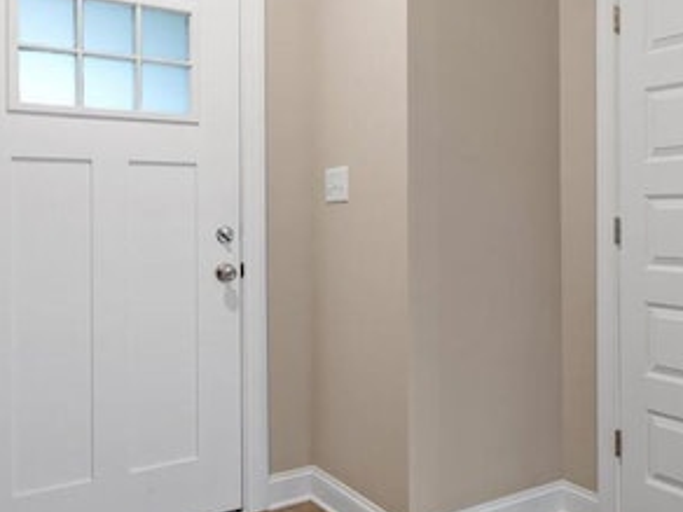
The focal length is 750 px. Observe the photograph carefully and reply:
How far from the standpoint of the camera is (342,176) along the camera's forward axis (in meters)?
2.84

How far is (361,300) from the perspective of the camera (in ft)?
9.04

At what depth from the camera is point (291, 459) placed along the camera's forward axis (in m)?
3.08

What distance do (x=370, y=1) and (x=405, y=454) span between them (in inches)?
62.2

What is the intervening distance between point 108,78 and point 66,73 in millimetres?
129

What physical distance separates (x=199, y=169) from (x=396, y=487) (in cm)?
134

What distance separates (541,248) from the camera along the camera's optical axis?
8.95ft

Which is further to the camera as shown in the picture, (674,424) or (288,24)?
(288,24)

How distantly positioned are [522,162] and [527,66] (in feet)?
1.17

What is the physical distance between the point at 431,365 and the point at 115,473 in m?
1.15

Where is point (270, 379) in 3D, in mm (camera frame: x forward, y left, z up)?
(3026, 261, -479)

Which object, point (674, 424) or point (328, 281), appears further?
point (328, 281)

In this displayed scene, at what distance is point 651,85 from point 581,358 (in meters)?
1.03

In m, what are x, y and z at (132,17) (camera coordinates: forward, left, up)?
(2.74, 0.72, 0.85)

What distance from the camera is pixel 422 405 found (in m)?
2.53

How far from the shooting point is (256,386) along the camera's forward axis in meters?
2.99

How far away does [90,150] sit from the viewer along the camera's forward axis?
2677 millimetres

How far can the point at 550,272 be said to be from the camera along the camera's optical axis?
275 cm

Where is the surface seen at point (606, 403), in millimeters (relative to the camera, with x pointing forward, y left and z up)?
(2577, -949, -527)

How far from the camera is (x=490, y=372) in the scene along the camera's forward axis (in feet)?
8.69
